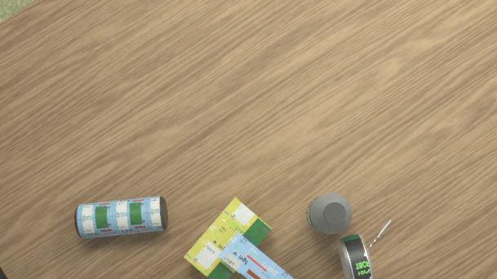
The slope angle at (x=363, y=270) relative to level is 12 deg.
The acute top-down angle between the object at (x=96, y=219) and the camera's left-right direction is 6 deg.
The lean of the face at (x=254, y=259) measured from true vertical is 60 deg.
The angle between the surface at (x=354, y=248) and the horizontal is 36 deg.
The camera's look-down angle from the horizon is 83 deg.
